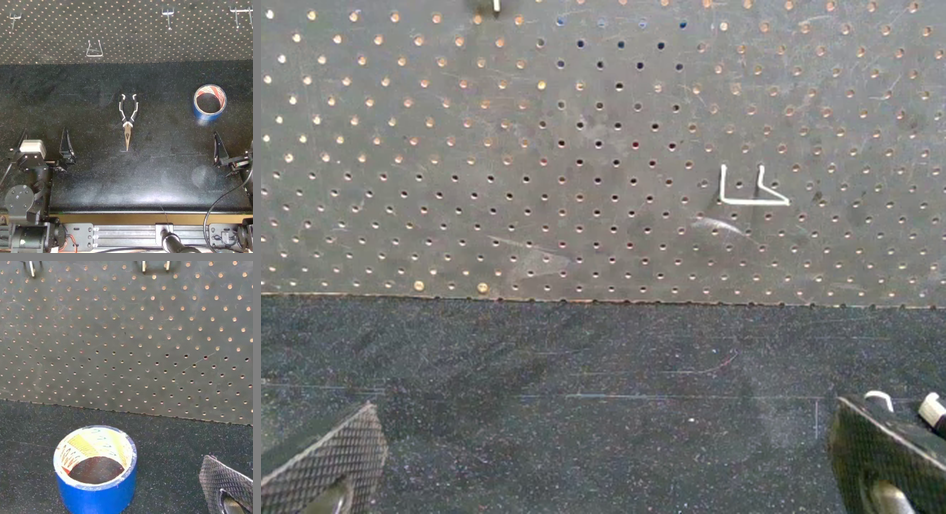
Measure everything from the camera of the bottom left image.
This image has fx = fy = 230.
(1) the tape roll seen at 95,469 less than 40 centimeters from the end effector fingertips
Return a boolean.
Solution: true
